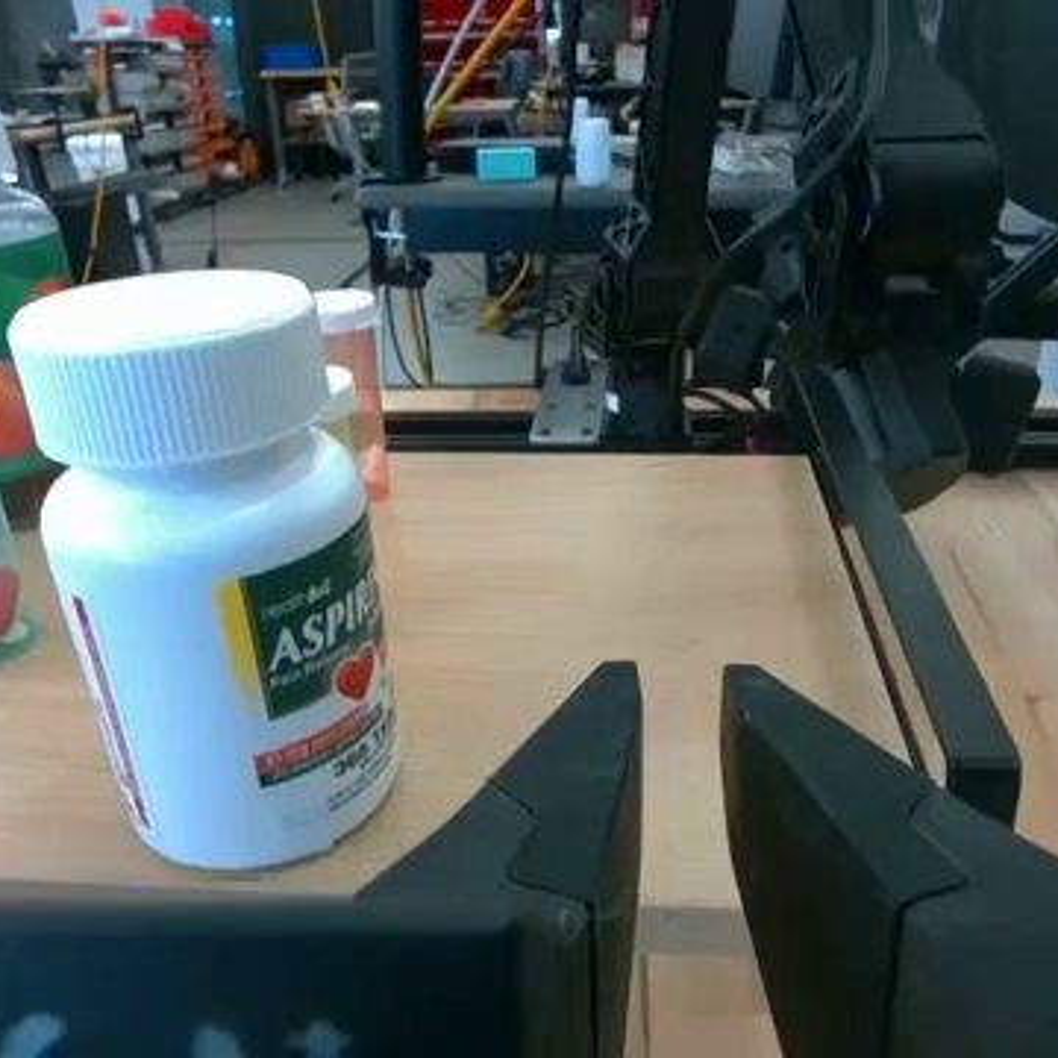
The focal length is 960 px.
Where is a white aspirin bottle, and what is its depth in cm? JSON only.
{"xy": [213, 559], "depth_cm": 13.8}
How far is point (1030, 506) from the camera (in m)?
0.62
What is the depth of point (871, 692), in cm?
20.7
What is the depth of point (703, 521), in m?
0.28
